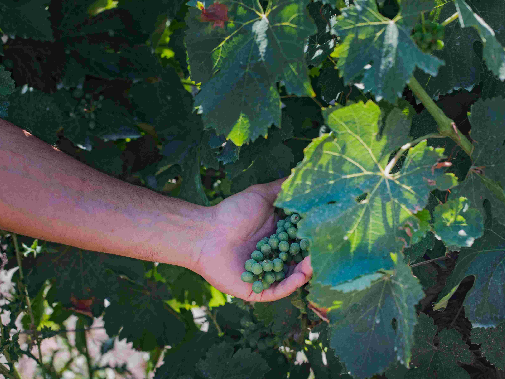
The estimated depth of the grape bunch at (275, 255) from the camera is 0.769 meters.
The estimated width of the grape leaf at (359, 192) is 0.139 meters.
